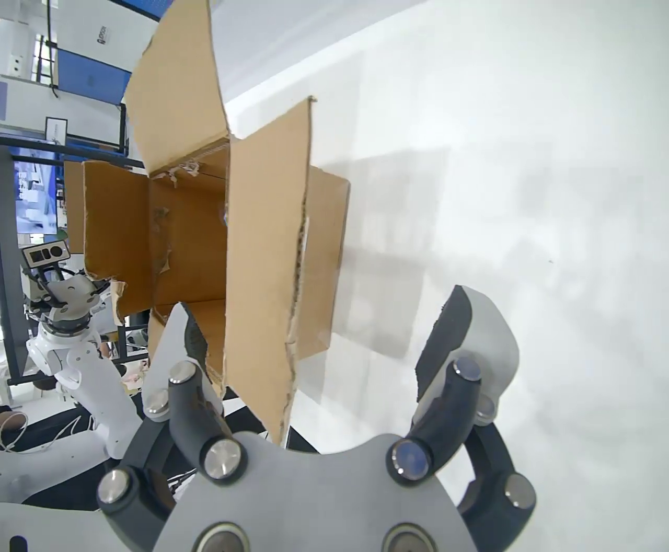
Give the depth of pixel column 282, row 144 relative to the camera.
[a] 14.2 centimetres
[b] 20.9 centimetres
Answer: [a] 14.2 centimetres
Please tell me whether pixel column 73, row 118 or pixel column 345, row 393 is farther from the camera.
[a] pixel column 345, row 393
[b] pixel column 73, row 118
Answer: [b] pixel column 73, row 118
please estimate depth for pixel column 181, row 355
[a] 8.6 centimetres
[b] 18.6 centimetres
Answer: [a] 8.6 centimetres
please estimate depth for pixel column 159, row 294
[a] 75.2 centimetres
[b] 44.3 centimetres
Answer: [b] 44.3 centimetres
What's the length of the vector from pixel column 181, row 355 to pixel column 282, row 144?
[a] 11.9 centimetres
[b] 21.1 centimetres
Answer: [a] 11.9 centimetres
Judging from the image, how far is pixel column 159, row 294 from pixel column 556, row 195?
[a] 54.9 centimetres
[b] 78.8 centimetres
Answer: [a] 54.9 centimetres
